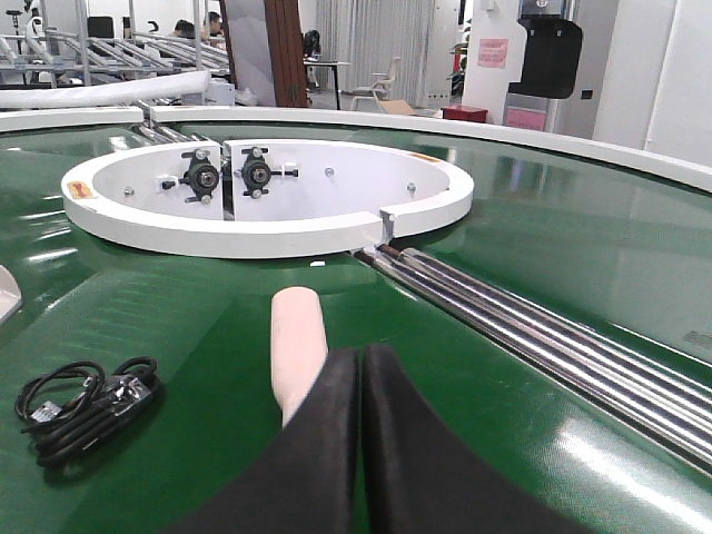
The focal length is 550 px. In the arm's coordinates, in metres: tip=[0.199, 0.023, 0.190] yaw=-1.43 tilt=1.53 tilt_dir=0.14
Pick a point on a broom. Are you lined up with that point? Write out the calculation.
Broom: at (298, 345)
Spot straight below the gripper: (358, 386)
Offset right in the image ≈ -0.030 m
Offset up in the image ≈ 0.210 m
Image right, in the arm's axes = (cos(yaw), sin(yaw)) = (cos(-1.43), sin(-1.43)) = (0.140, -0.990)
Image up, in the arm's axes = (-sin(yaw), cos(yaw)) = (0.990, 0.140)
Move = offset right × image right + offset up × image up = -0.030 × (0.140, -0.990) + 0.210 × (0.990, 0.140) = (0.204, 0.059) m
Goal = tip + move = (0.199, 0.023) + (0.204, 0.059) = (0.403, 0.082) m
Length of the move = √(0.204² + 0.059²) = 0.212 m
Lined up (within 0.02 m)? 0.212 ≥ 0.02, so no
